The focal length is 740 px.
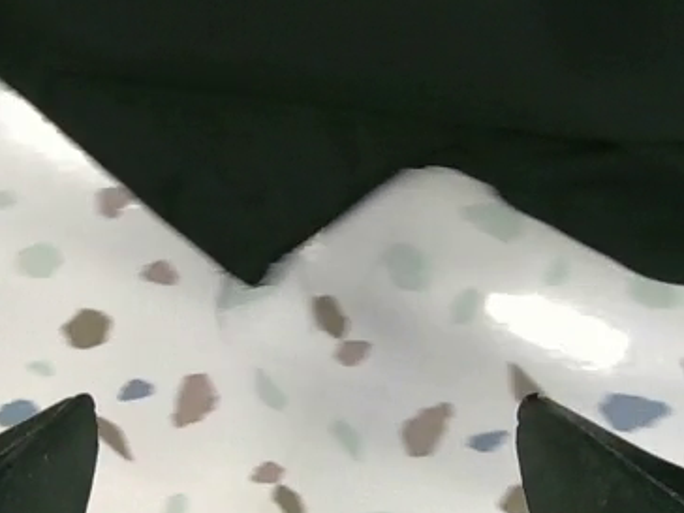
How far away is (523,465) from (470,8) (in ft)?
0.348

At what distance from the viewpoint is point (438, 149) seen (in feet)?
0.632

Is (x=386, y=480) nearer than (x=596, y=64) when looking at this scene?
No

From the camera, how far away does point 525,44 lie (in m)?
0.179

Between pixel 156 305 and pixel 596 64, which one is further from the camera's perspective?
pixel 156 305

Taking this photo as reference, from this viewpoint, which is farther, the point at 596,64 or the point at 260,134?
the point at 260,134

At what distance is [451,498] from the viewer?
228mm

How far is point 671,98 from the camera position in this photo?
0.179 metres

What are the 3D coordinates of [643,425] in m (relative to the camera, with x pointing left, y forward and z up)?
(-0.088, 0.215, -0.050)

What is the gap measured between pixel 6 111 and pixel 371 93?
101 mm

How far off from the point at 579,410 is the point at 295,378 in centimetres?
8.4

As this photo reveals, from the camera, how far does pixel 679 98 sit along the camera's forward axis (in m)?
0.179

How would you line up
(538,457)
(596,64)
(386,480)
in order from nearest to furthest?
(538,457) < (596,64) < (386,480)

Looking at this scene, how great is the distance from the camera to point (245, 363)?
0.725 feet

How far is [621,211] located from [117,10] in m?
0.139

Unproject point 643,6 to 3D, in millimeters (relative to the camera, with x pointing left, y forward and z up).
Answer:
(-68, 174, 56)

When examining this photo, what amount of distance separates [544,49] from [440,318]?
0.076 meters

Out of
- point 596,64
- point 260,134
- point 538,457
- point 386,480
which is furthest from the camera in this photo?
point 386,480

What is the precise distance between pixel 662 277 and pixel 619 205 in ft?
0.079

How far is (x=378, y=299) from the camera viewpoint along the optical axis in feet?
0.694

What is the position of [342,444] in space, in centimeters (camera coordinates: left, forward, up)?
(0.0, 22.6, -5.8)

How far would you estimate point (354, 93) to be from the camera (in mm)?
192

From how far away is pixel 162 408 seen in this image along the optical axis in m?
0.228
